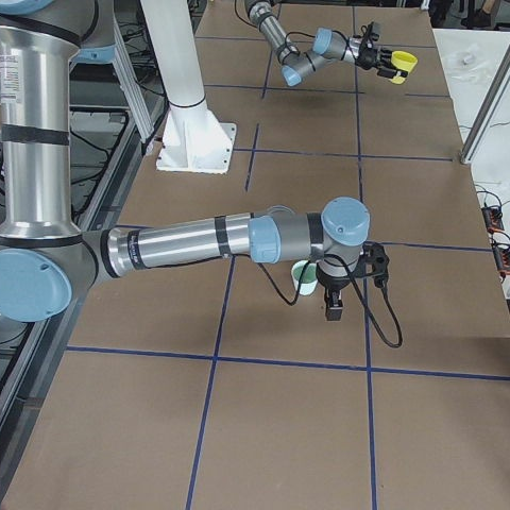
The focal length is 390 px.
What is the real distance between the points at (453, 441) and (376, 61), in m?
1.14
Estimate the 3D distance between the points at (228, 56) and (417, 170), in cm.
107.0
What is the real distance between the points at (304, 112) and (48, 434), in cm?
137.5
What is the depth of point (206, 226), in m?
0.74
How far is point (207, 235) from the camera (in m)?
0.73
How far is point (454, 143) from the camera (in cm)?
150.1
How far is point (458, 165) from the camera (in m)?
1.43
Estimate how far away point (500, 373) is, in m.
1.00
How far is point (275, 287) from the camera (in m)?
1.14
